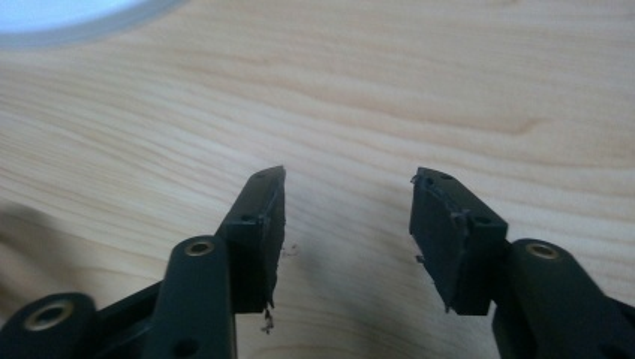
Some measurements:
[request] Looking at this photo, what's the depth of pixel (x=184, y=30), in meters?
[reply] That's 0.203m.
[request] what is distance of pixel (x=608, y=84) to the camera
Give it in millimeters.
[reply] That's 155mm.
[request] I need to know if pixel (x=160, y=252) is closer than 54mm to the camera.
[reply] no
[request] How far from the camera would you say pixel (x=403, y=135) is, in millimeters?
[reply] Its depth is about 147mm.
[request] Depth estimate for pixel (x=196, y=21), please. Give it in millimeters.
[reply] Close to 208mm.
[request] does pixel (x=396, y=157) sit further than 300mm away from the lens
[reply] no
